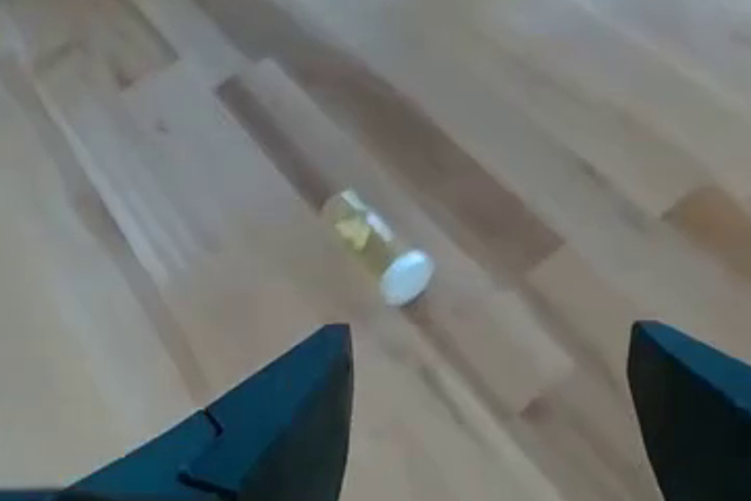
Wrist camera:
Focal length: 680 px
L/R of the white-capped yellow bottle w.r.t. gripper	left
the white-capped yellow bottle forward separation from the fingertips along the gripper's axis	19 cm
